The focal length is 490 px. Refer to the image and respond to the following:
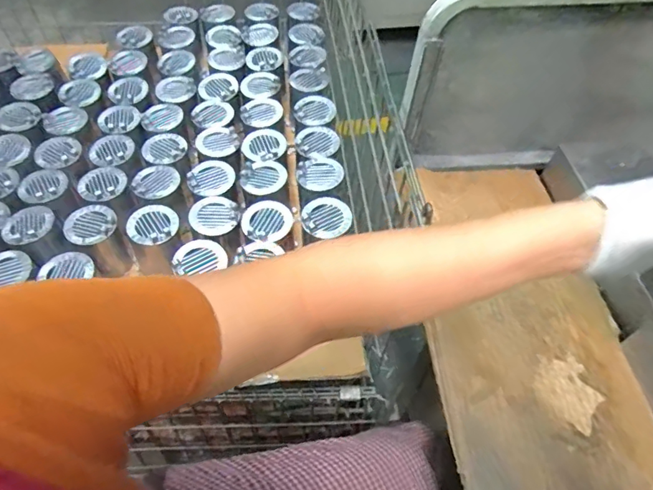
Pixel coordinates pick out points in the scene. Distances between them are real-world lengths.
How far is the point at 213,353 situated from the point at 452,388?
293 millimetres

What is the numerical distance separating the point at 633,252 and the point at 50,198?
867 millimetres

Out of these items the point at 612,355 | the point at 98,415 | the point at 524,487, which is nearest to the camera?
the point at 98,415

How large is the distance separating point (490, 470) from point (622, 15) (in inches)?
20.31

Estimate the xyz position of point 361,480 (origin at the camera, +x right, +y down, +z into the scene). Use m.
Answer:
(0.042, 0.287, 0.590)

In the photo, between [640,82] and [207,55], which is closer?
[640,82]

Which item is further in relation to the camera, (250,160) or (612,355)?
(250,160)

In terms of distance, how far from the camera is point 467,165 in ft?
2.325

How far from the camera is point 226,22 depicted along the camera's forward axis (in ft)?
3.965

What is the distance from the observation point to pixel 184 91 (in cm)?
104.5

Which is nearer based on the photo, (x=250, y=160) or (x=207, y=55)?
(x=250, y=160)

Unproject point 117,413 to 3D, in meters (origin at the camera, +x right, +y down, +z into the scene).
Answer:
(-0.106, 0.085, 0.237)

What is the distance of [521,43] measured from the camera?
23.09 inches

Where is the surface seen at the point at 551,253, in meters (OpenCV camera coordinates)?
(0.155, 0.006, 0.347)

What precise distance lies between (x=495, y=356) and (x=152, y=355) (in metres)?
0.372

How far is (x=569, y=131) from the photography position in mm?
707

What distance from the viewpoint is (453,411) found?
0.475m

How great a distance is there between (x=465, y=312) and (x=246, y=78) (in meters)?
0.769

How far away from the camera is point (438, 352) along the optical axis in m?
0.508

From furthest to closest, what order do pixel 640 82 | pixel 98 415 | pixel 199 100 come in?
pixel 199 100 > pixel 640 82 > pixel 98 415

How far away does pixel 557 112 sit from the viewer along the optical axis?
678 millimetres

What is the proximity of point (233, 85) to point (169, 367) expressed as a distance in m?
0.888

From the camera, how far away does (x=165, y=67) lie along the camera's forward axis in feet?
3.493
